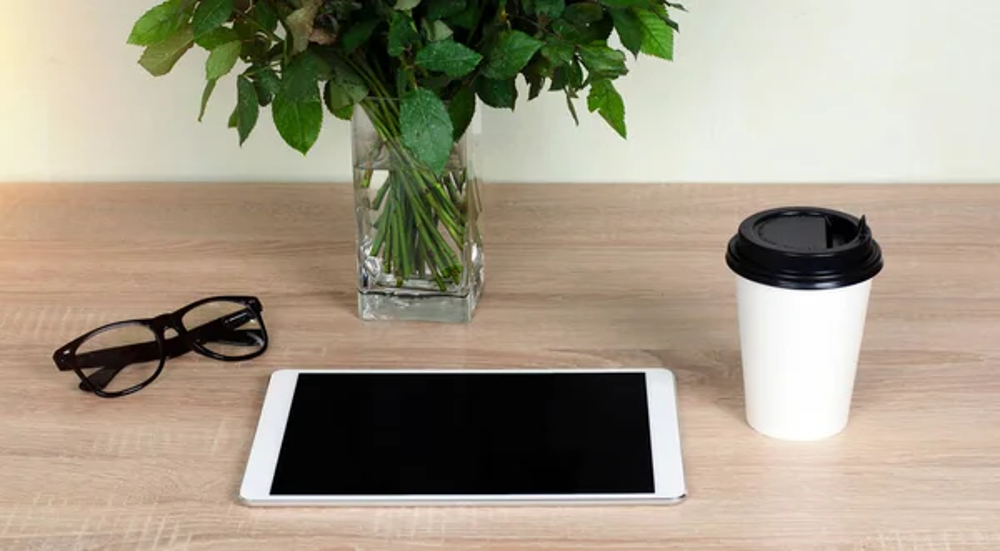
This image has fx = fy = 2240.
1. What would you say the width of the eyeglass lens located at [120, 357] is? (Unit: meters)
Somewhere near 0.05m.
2. Let me know the length of the black plastic lid located at [804, 248]. (Unit: meters)
Maybe 0.08m.
3. Could you tell me how long the white paper coffee cup located at [802, 317] is in the real world? (Unit: meters)
It's about 0.13m long.
4. Guess how far the black plastic lid located at [804, 248] is from the lens. (Unit: meters)
Roughly 1.25m.
5. Find the distance between the glass vase located at [414, 225] and the camera. (Unit: meters)
1.41m or so.
